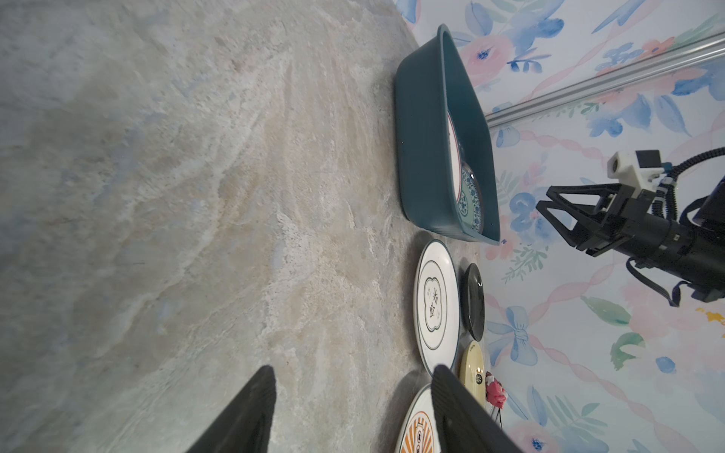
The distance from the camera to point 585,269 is 620 mm.
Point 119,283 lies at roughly 105 mm from the camera.
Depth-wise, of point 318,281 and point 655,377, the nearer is point 318,281.
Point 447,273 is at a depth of 421 mm.
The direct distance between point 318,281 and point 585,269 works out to 726 mm.
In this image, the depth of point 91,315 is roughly 98 mm.
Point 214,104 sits 145 mm from the camera.
